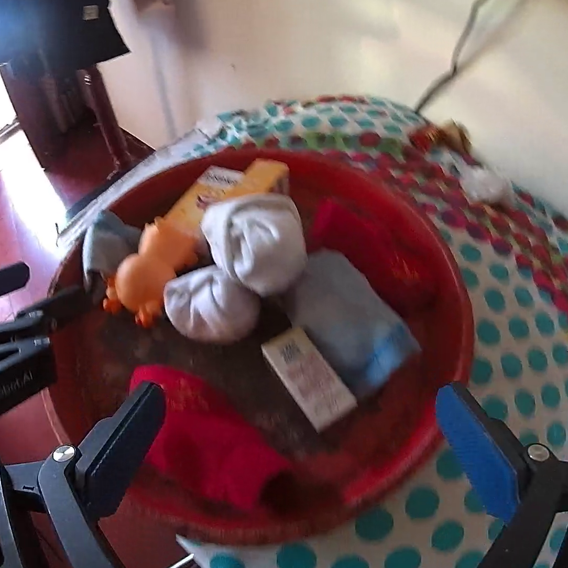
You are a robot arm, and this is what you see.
If this photo were mirrored left to right, would the part of the red basin near (x=459, y=313) end up on the left half?
A. no
B. yes
B. yes
Cropping away the lower part of the picture bit by bit, which of the red sock near (x=208, y=449) or the orange rubber duck is the last to remain?
A. the red sock
B. the orange rubber duck
B. the orange rubber duck
With two side-by-side cameras at this spot, which would have the smaller pixel offset between views: the orange rubber duck or the red sock near (x=208, y=449)?
A. the orange rubber duck
B. the red sock
A. the orange rubber duck
In the picture, is moving to the orange rubber duck from the centre a move away from or towards the left edge?
A. away from
B. towards
B. towards
In a depth image where larger numbers mean farther from the camera, which would have the larger value, the red sock near (x=208, y=449) or the orange rubber duck?
A. the red sock
B. the orange rubber duck
B. the orange rubber duck
